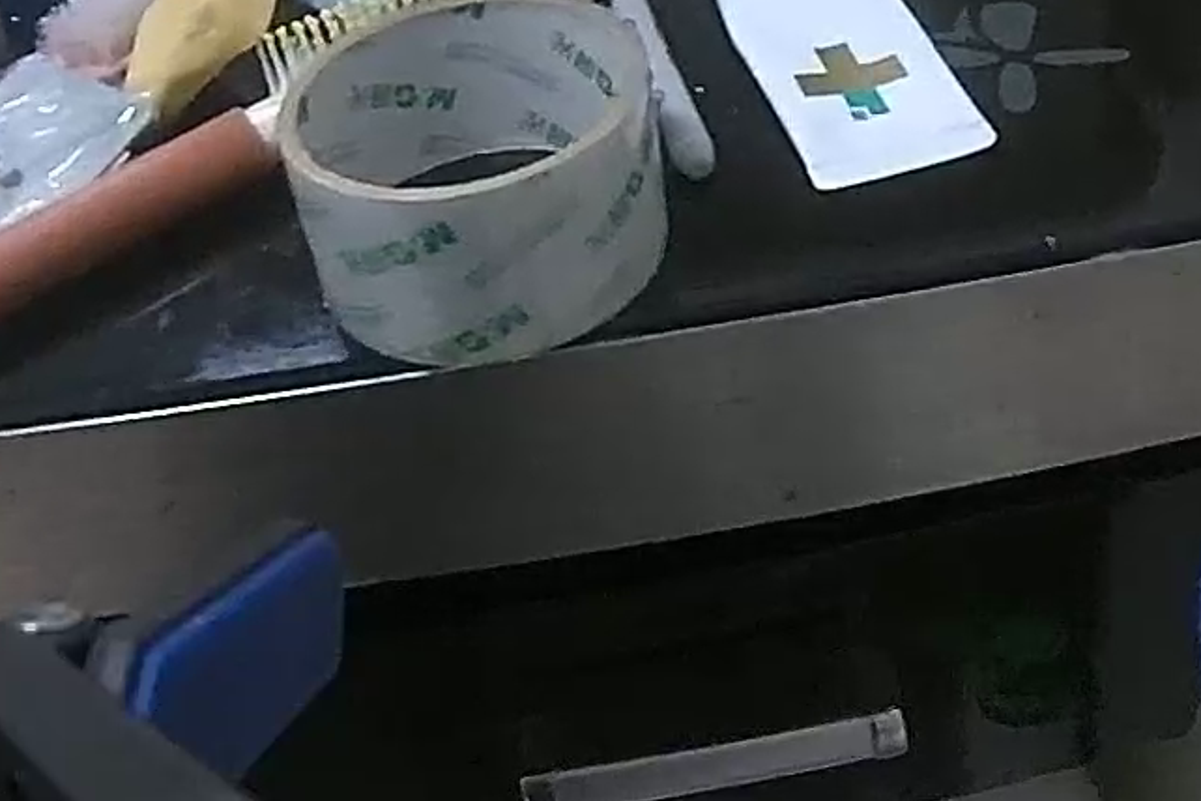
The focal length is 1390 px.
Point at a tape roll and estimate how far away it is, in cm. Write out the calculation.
Position in the image: (519, 261)
Edges: (304, 223), (658, 141)
Apparent size = √((658 - 304)² + (223 - 141)²) = 363 px
Actual size ≈ 7.8 cm
Depth = focal length × actual size / apparent size = 1390 × 7.8 / 363 = 29.9 cm
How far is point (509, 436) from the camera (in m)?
0.314
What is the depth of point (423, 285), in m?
0.282
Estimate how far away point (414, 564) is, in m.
0.332
